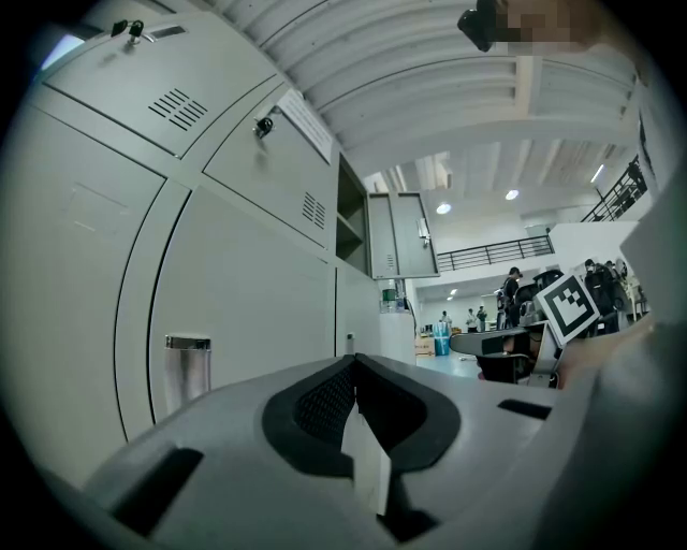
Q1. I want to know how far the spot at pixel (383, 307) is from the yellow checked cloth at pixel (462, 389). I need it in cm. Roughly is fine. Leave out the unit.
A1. No yellow checked cloth in view

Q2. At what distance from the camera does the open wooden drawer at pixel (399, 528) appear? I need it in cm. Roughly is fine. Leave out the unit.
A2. Not in the image

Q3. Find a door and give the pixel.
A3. (399, 234)

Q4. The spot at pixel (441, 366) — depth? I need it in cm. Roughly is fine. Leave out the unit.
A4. 260

